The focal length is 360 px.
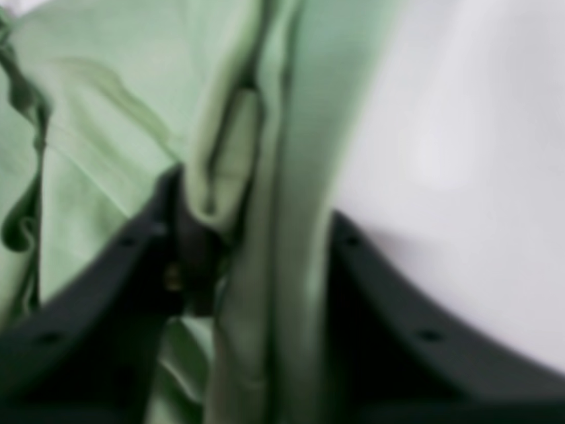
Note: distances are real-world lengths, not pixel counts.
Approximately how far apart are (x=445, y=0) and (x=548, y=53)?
1.35 inches

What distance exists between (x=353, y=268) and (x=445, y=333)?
21 millimetres

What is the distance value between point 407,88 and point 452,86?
0.044 feet

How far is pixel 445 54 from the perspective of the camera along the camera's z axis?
122 millimetres

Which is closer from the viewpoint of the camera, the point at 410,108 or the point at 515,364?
the point at 515,364

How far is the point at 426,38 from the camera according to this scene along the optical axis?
0.12 m

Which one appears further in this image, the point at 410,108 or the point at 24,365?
the point at 410,108

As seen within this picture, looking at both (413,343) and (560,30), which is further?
(560,30)

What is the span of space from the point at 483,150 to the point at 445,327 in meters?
0.08

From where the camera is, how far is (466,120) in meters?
0.12

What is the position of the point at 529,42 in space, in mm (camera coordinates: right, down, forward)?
(72, -50, 114)

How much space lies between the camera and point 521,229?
0.385 feet

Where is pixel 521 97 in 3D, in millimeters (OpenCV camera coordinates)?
(70, -34, 116)

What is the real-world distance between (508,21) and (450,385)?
0.11 meters

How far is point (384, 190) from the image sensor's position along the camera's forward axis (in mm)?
131

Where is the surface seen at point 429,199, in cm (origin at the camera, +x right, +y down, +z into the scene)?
(4.8, -0.4, 12.7)

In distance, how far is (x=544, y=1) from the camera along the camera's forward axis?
11.2 cm

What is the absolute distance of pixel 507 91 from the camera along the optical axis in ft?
0.38

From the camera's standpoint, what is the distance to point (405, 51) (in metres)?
0.12

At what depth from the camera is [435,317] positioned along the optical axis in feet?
0.22
